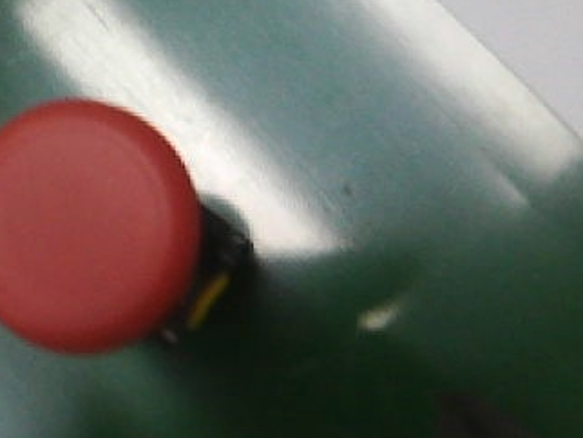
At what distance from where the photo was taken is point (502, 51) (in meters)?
0.274

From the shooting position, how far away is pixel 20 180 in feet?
0.351

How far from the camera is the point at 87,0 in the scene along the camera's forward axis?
20.9cm

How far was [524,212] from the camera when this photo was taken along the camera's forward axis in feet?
0.667

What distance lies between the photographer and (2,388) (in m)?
0.202

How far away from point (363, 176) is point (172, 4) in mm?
60

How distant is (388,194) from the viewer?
204 millimetres

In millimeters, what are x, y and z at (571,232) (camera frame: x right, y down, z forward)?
(59, 3, 203)

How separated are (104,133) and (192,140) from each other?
9.9 cm

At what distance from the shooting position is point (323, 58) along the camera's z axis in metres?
0.207

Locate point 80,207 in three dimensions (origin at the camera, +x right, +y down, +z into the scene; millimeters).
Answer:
(-26, -1, 106)

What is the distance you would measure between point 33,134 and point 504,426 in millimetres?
67

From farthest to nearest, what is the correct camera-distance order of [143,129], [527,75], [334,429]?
[527,75]
[334,429]
[143,129]

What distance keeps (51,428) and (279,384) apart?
0.176 ft

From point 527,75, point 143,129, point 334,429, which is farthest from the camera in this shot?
point 527,75

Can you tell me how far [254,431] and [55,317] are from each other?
103 millimetres

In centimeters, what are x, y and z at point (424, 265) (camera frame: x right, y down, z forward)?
(2.9, 1.0, 20.3)

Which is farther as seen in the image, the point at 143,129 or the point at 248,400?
the point at 248,400

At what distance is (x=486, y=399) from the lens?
0.200 meters

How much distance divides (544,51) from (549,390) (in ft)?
0.378

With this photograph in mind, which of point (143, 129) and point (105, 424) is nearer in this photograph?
point (143, 129)

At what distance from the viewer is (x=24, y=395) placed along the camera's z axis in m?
0.201
